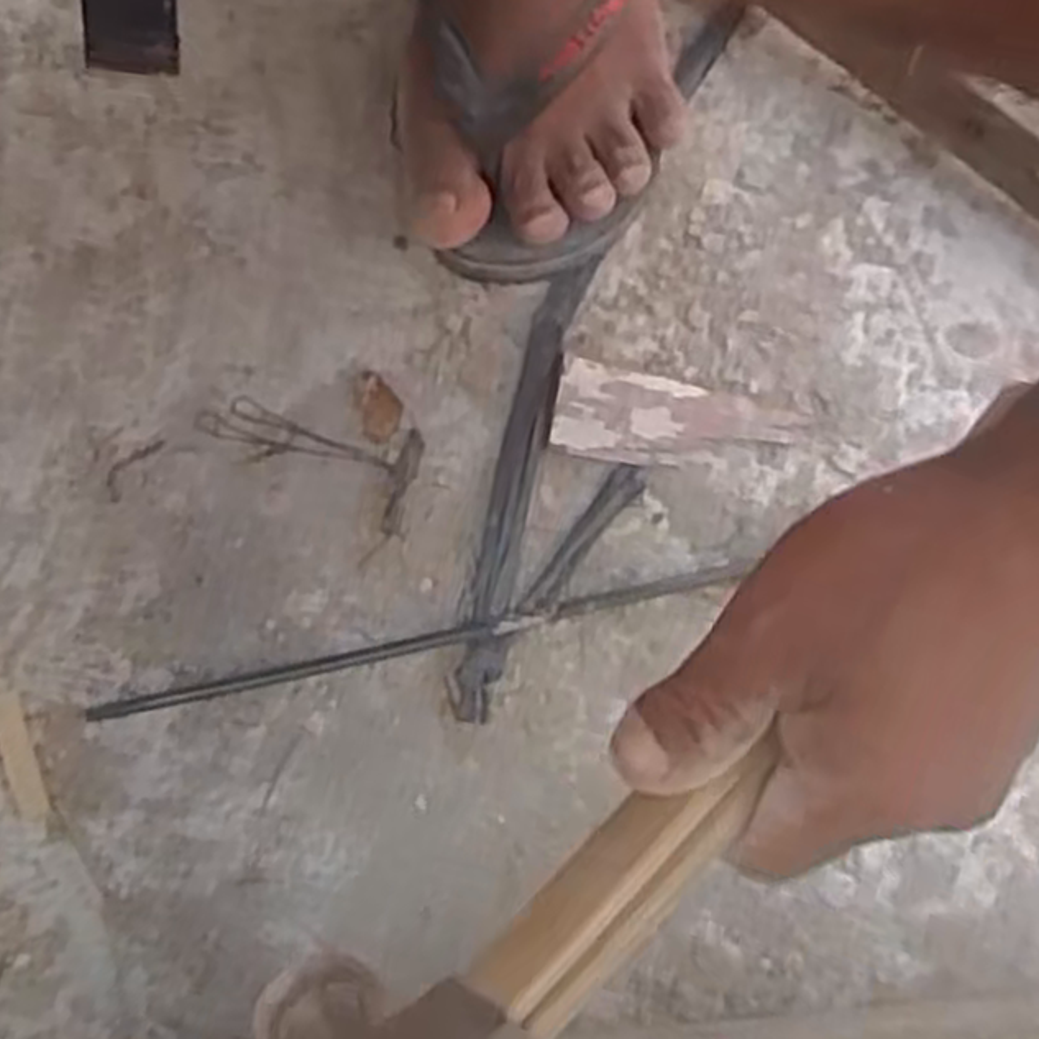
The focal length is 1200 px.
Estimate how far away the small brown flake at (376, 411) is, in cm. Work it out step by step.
Opposite edges: (365, 369), (383, 444)
True size ≈ 3.0 cm
Size in pixels = √((383 − 365)² + (444 − 369)²) = 77 px
Distance = focal length × true size / size in pixels = 1200 × 3.0 / 77 = 46.8 cm
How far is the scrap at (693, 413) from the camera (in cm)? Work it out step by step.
Opposite edges: (558, 375), (806, 436)
True size ≈ 9.9 cm
Size in pixels = √((806 − 558)² + (436 − 375)²) = 255 px
Distance = focal length × true size / size in pixels = 1200 × 9.9 / 255 = 46.6 cm
